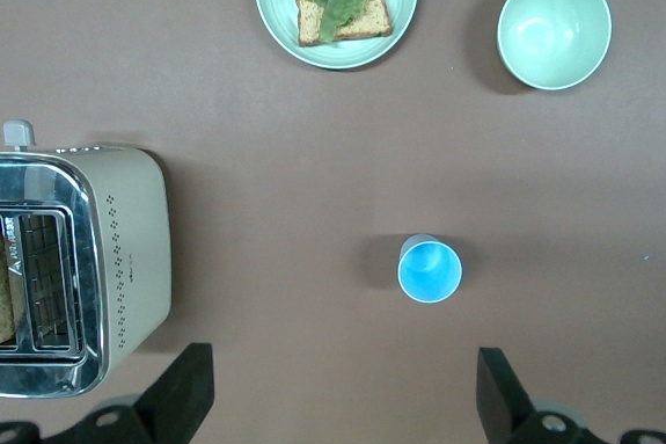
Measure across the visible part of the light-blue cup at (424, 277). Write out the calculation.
True size ≈ 8.2 cm
Edges: (414, 298), (442, 243)
Apparent size = sqrt((442 - 414)^2 + (298 - 243)^2) = 62 px
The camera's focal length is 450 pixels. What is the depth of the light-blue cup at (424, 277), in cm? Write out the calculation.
Distance = focal length * true size / apparent size = 450 * 8.2 / 62 = 59.5 cm
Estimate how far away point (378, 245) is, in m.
0.62
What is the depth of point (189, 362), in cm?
13.5
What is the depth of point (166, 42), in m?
0.57
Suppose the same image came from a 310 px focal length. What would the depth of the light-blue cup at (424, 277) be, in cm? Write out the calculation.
Distance = focal length * true size / apparent size = 310 * 8.2 / 62 = 41.0 cm
